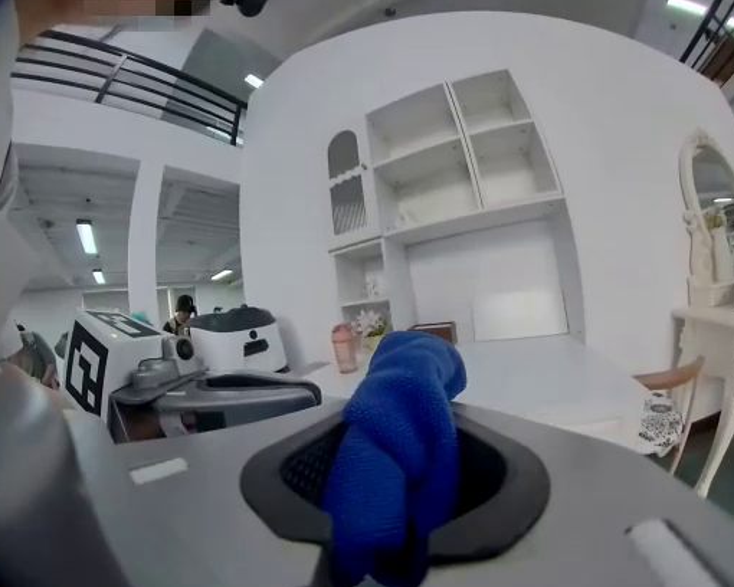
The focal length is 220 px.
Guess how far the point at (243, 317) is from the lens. About 48.2 inches
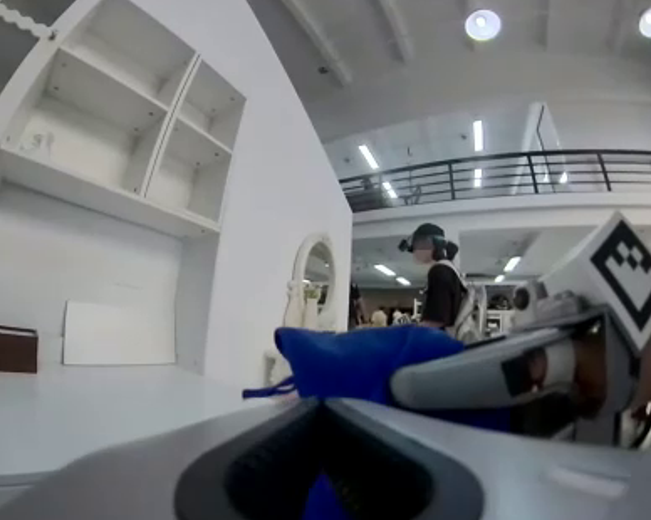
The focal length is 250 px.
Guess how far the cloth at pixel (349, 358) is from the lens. About 5.3 inches
